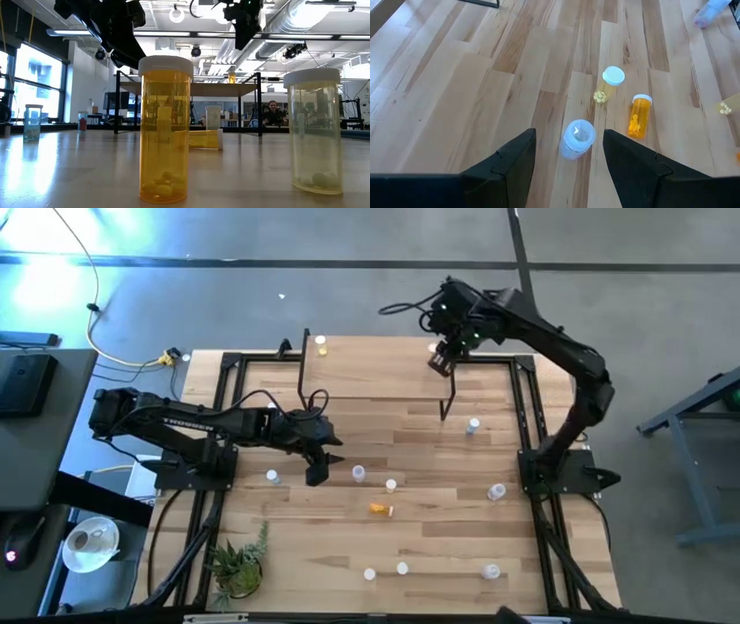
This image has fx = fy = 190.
### Measured only along the gripper's pointing direction, how far away from the fingertips is the bluish translucent bottle near 577,139 (cm)?
~8.2 centimeters

### Is the closest approach of the TCP's axis to the bluish translucent bottle near 577,139 within 2 centimeters? Reply YES or NO.
NO

